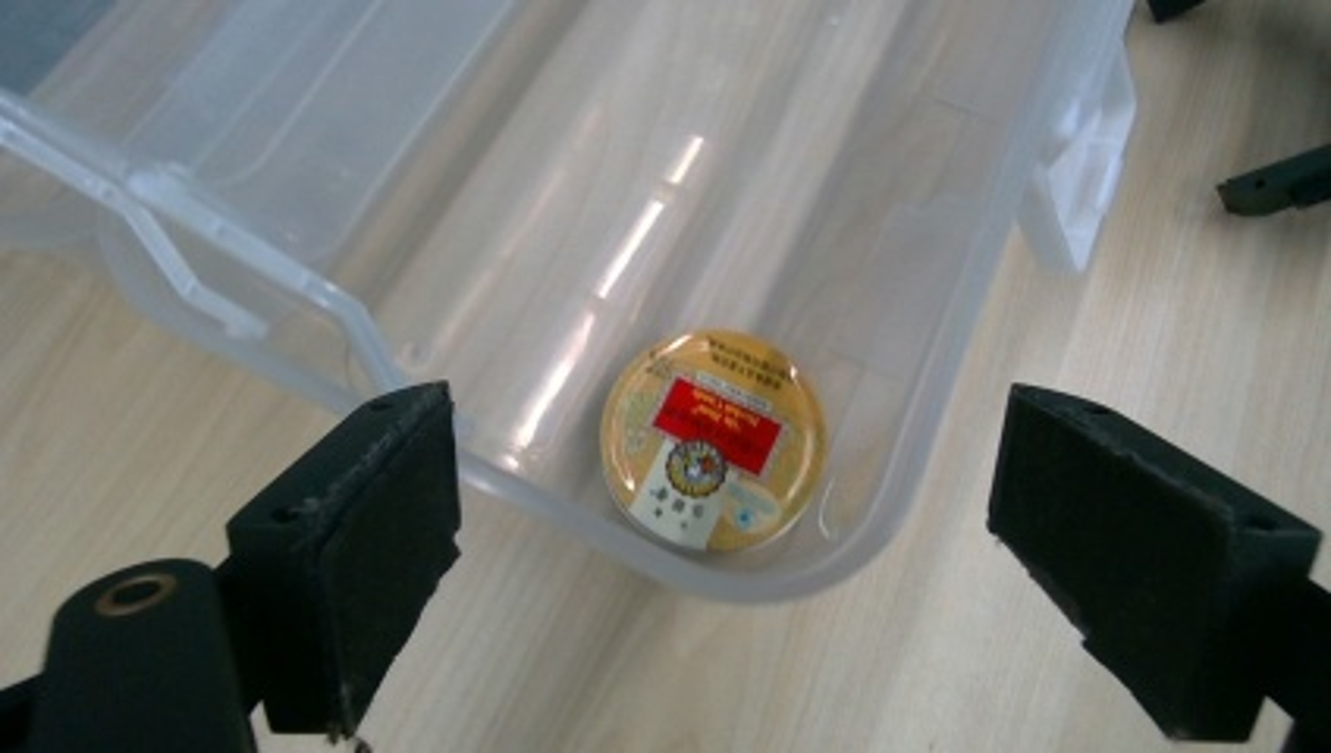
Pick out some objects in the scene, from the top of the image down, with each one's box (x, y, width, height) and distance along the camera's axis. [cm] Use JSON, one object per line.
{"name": "clear plastic box", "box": [0, 0, 1133, 602], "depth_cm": 27.2}
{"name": "round gold tin", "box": [600, 329, 226, 223], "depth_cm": 20.7}

